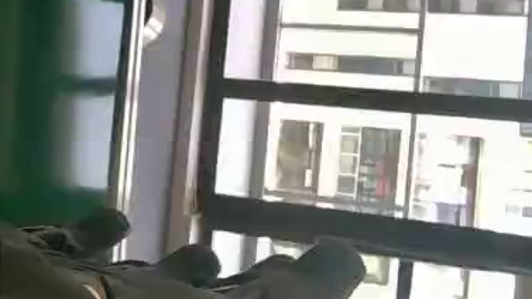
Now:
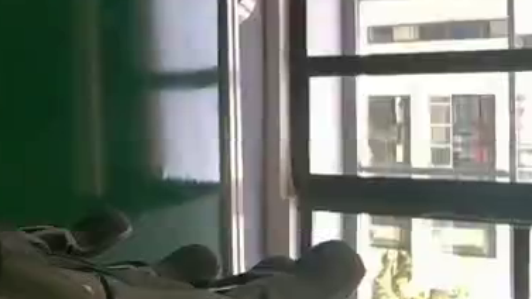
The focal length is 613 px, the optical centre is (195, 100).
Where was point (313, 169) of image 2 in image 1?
[219, 189]
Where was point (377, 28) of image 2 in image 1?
[298, 55]
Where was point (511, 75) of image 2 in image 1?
[414, 115]
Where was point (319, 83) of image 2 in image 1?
[233, 105]
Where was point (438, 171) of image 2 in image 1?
[341, 200]
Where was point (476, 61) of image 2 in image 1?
[383, 98]
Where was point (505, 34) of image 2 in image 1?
[413, 75]
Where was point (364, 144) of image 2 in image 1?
[273, 167]
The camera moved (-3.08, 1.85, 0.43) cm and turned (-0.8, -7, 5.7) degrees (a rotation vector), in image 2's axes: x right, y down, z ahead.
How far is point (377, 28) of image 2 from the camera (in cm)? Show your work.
In image 1: (298, 55)
Lens distortion: small
With the camera's turn undone = (298, 55) rotated by (0.8, 7, -5.7) degrees = (371, 31)
Shift in x = 371 - 377 = -6 px, too small to triangulate
Depth ~ 282.2 cm
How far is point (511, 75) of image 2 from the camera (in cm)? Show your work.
In image 1: (414, 115)
Lens distortion: small
With the camera's turn undone = (414, 115) rotated by (0.8, 7, -5.7) degrees = (503, 80)
Shift in x = 503 - 511 = -8 px, too small to triangulate
Depth ~ 254.2 cm
